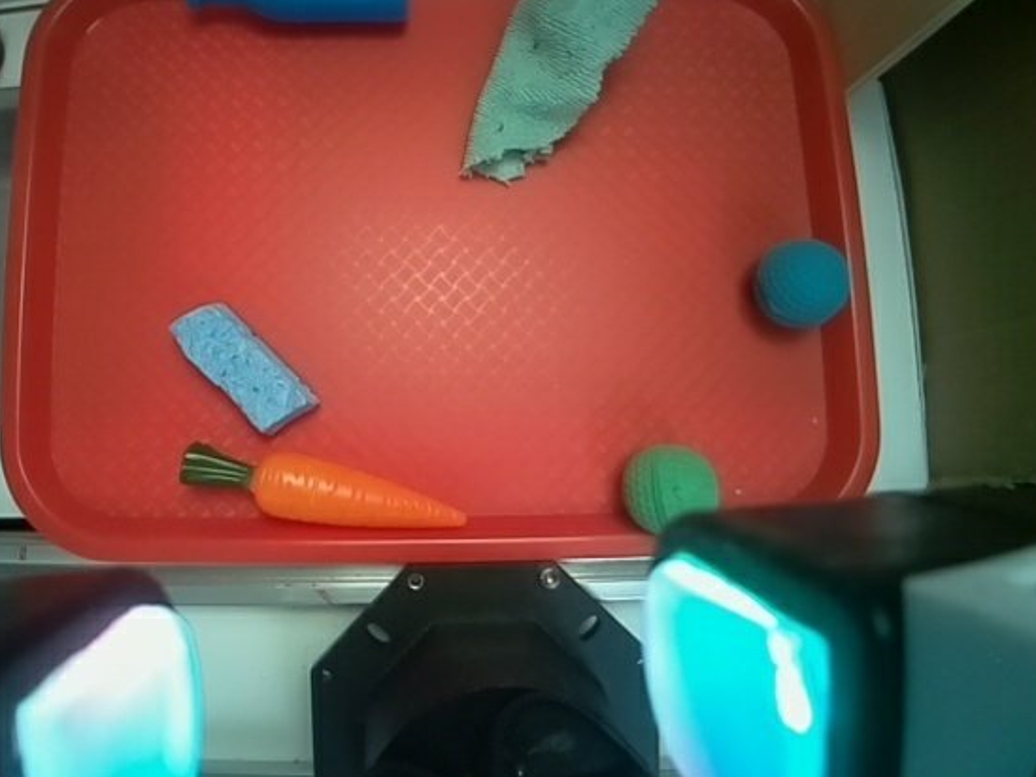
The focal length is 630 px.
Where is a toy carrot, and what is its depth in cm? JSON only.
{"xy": [325, 487], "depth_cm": 28.5}
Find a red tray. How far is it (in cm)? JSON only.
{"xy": [419, 206], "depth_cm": 32.1}
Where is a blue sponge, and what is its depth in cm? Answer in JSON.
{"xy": [242, 368], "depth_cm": 29.7}
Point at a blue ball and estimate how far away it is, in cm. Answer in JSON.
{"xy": [799, 281], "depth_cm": 29.1}
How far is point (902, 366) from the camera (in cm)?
32.1
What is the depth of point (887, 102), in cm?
33.2
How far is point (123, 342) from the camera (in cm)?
31.3
